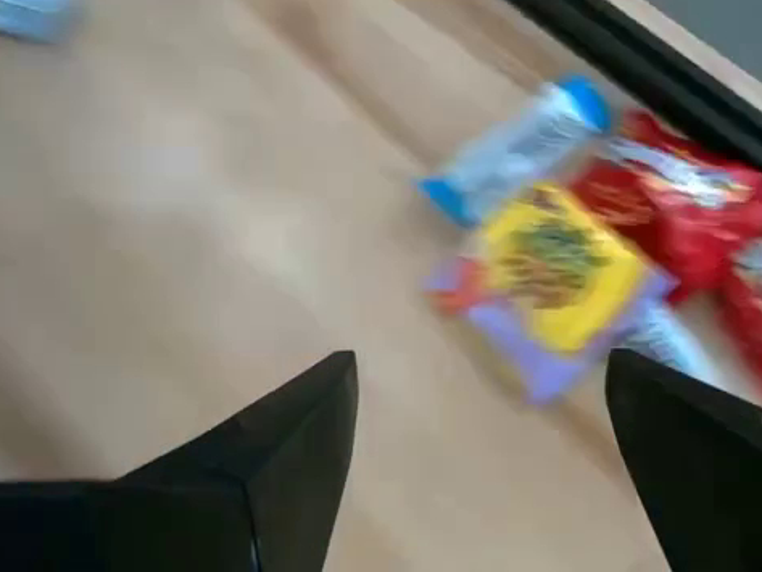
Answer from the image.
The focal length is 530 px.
The blue-and-white packet at <519, 145> — how much sideways and how much up or down to line up? No need to be exact. Answer: 25 mm right; 30 mm up
whats the distance to the yellow packet at <561, 268> from the gripper fingers
No need to be exact. Answer: 132 mm
Is the blue-and-white packet at <519, 145> beyond where the jaws end up after a 100 mm advance along their pointing direction? Answer: yes
